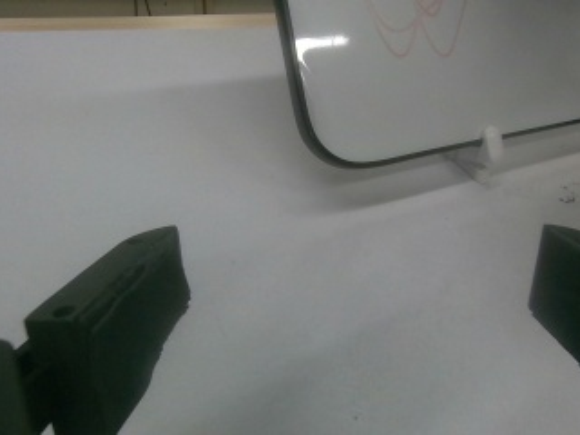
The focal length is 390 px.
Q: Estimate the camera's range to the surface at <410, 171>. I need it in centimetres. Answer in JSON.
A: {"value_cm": 25.0}
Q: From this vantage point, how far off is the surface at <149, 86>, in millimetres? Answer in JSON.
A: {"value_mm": 296}
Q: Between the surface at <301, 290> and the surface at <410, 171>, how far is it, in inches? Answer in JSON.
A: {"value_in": 4.7}
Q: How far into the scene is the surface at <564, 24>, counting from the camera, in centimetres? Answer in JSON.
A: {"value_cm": 25.2}
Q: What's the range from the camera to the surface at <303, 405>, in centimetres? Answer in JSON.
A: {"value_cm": 14.3}
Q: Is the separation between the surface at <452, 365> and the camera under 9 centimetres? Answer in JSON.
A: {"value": false}
